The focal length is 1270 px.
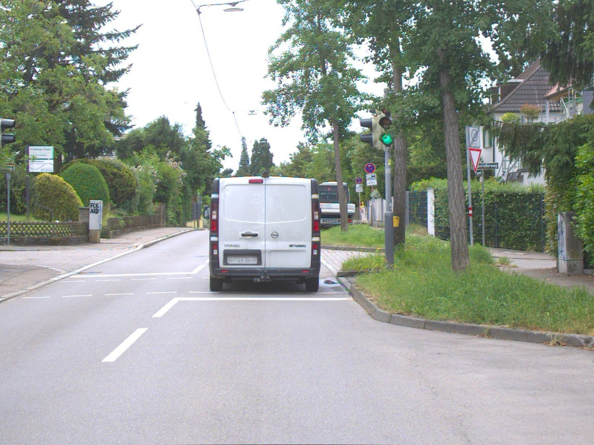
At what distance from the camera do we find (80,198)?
4722 cm

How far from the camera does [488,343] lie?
1346 cm

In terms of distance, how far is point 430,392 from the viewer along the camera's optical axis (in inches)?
402

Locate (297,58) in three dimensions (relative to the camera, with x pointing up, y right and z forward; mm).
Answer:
(5600, 16, 43715)

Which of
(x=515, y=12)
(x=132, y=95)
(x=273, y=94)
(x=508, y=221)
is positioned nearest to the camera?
(x=515, y=12)

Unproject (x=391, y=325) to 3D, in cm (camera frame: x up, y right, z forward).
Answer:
(-122, 112, 1519)

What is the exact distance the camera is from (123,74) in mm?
68692

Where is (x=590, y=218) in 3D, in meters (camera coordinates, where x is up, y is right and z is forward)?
(0.07, 5.18, 22.59)

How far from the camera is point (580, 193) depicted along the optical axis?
77.1ft

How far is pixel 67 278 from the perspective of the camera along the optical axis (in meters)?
25.6

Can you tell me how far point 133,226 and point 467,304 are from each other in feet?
128

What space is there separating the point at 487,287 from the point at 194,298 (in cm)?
631

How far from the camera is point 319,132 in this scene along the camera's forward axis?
4403 centimetres

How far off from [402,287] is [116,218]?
33.6m

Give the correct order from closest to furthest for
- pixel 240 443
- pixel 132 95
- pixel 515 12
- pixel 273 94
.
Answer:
pixel 240 443, pixel 515 12, pixel 273 94, pixel 132 95

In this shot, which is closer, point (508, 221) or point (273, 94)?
point (508, 221)

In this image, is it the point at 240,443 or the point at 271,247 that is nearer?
the point at 240,443

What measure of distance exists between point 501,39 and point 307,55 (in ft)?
86.2

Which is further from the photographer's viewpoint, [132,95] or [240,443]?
[132,95]

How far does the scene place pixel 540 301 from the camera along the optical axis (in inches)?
552

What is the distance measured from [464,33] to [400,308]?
12.2 feet

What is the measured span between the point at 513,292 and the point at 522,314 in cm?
84

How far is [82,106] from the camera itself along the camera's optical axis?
56153mm
